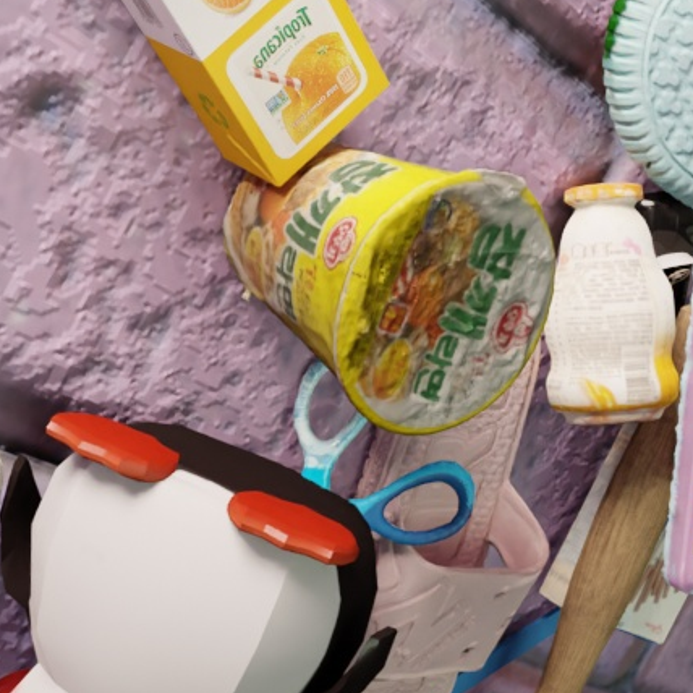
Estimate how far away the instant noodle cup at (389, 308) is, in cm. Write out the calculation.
Opposite edges: (227, 258), (556, 258)
Physical size: about 12.5 cm
Size in pixels = 556 - 227 = 329 px
Focal length: about 1490 px
Distance from the camera = focal length * physical size / size in pixels = 1490 * 12.5 / 329 = 56.6 cm
